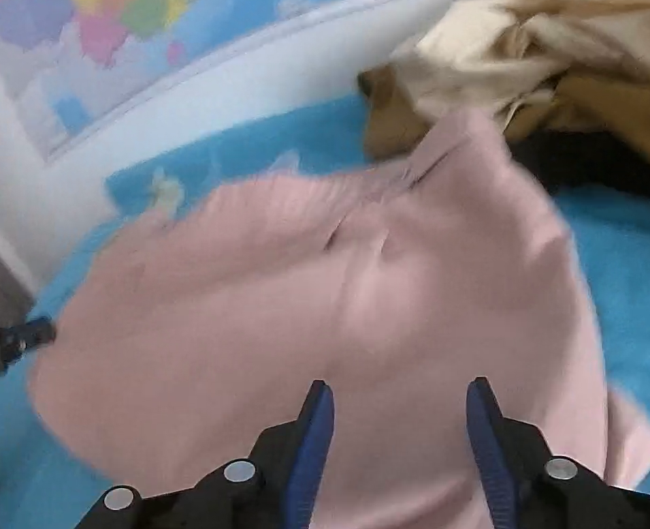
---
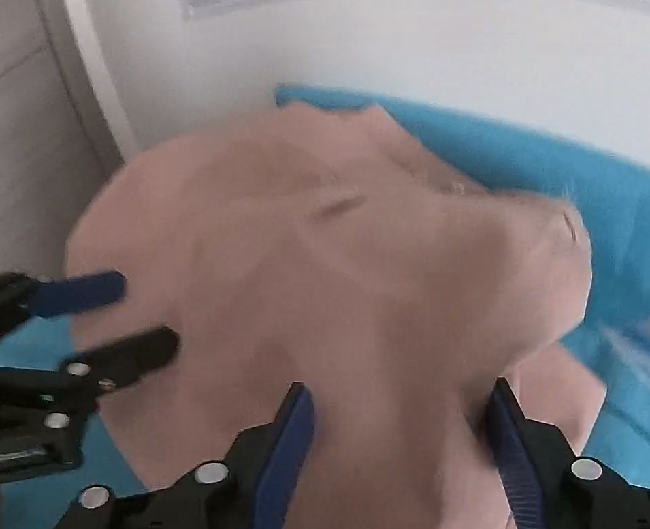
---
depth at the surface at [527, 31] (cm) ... 20.6
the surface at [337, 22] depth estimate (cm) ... 32.2
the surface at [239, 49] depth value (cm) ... 45.2
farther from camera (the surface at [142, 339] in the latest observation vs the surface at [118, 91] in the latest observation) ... surface at [118, 91] in the latest observation
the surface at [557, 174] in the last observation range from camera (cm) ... 24.2
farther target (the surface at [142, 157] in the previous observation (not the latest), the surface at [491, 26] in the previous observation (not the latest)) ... surface at [142, 157] in the previous observation (not the latest)
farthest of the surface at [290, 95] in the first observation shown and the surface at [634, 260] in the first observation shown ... surface at [290, 95] in the first observation shown
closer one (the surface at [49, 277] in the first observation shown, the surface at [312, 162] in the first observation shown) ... surface at [312, 162] in the first observation shown
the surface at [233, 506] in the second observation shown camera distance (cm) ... 7.0
